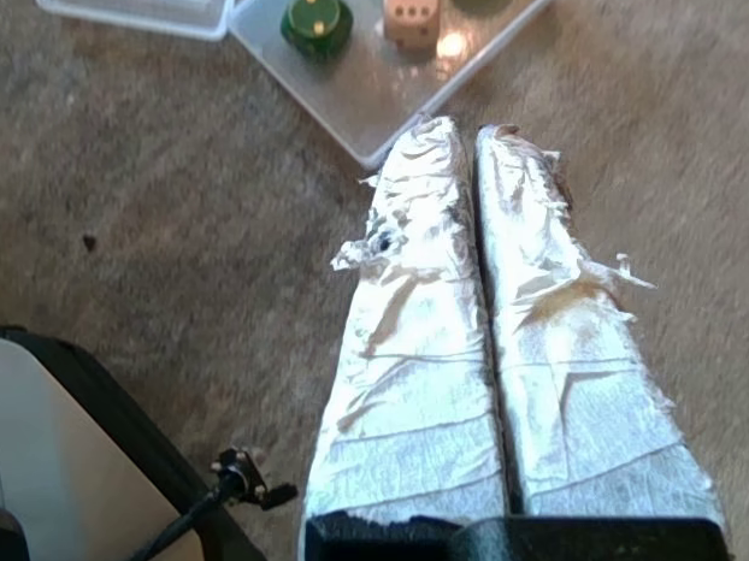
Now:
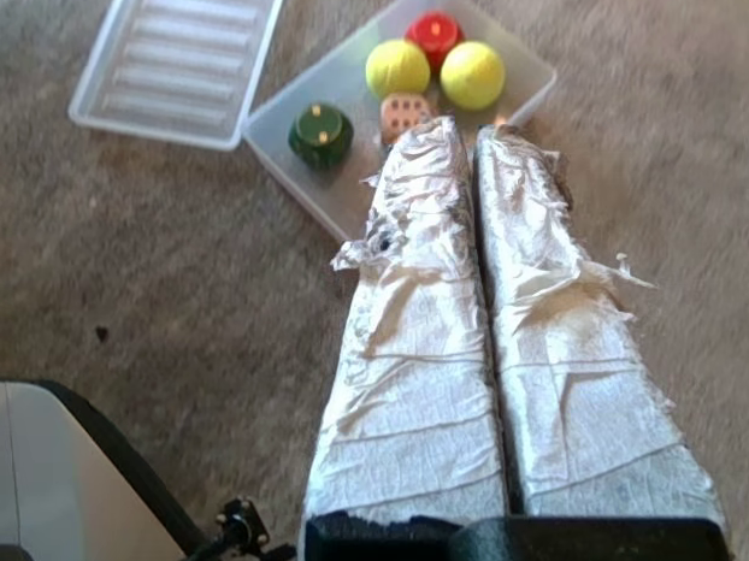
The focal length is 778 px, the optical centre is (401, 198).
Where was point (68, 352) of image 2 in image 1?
[55, 262]
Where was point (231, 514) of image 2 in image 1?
[226, 465]
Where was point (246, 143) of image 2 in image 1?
[233, 37]
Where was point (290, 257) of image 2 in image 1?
[286, 159]
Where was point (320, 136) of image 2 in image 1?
[316, 27]
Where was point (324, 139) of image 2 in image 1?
[320, 29]
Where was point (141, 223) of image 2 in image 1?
[124, 122]
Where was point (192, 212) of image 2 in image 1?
[178, 110]
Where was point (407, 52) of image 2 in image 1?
out of view
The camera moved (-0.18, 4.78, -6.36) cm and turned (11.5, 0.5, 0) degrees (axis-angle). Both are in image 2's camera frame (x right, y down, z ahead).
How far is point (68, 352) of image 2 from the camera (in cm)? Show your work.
Match in image 1: (55, 262)
Lens distortion: small
Corrected for the turn = (55, 262) rotated by (-11.5, -0.5, 0) degrees = (33, 425)
Disparity in y = 425 - 352 = 73 px
Pixels from centre = 425 - 198 = 227 px
Depth = (focal length * move down - pixels from centre * move ahead) / disparity = (778 * 4.78 - 227 * (-6.36)) / 73 = (3718.84 - (-1443.72)) / 73 = 5162.56 / 73 = 70.7 cm
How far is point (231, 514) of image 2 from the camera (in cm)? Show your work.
Match in image 1: (226, 465)
Lens distortion: small
Corrected for the turn = (226, 465) rotated by (-11.5, -0.5, 0) degrees = (201, 656)
Disparity in y = 656 - 514 = 142 px
Pixels from centre = 656 - 198 = 458 px
Depth = (focal length * move down - pixels from centre * move ahead) / disparity = (778 * 4.78 - 458 * (-6.36)) / 142 = (3718.84 - (-2912.88)) / 142 = 6631.72 / 142 = 46.7 cm
